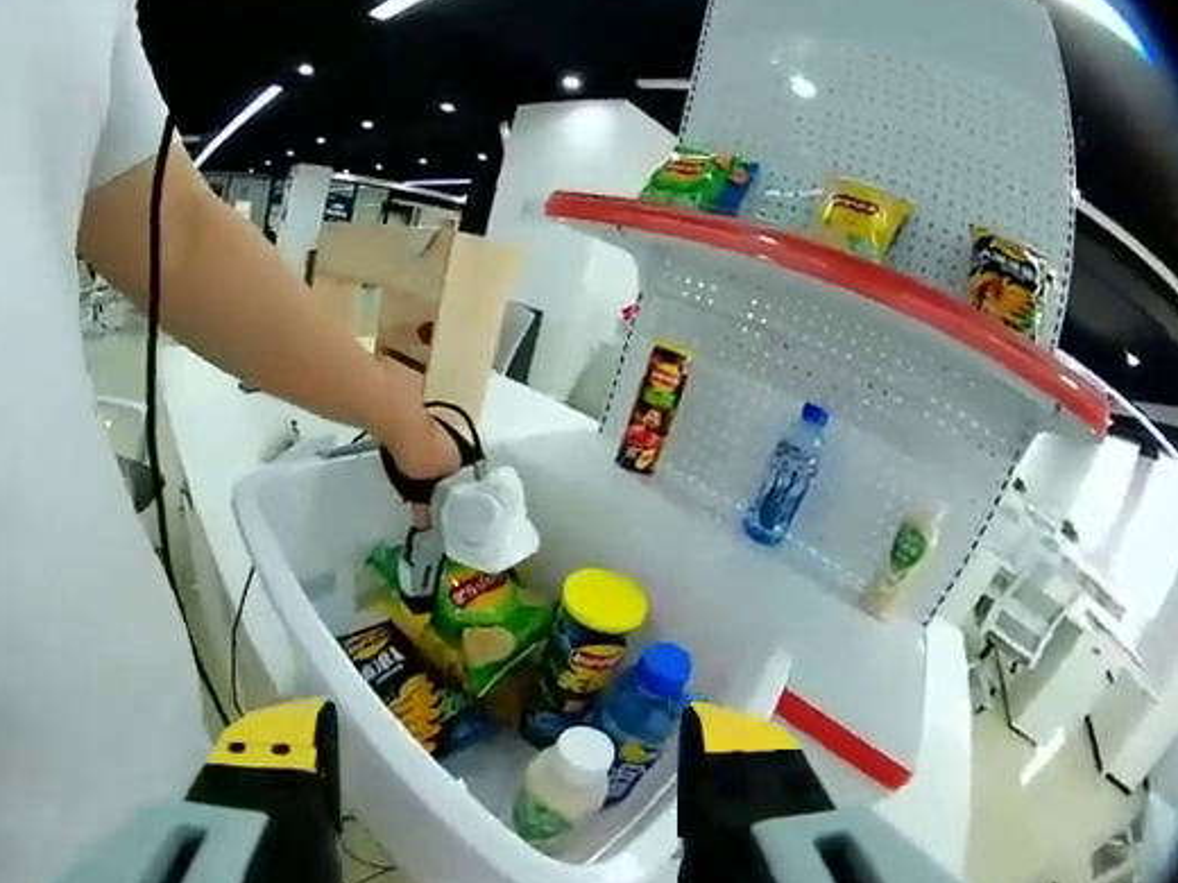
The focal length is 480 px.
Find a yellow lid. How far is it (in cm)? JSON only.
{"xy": [603, 601], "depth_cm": 36.7}
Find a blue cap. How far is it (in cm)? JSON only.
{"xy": [664, 669], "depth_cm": 30.9}
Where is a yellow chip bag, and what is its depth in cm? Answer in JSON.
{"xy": [861, 218], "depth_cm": 40.5}
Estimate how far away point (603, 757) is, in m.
0.266
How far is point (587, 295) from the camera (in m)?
3.041
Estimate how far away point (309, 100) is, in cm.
322.2
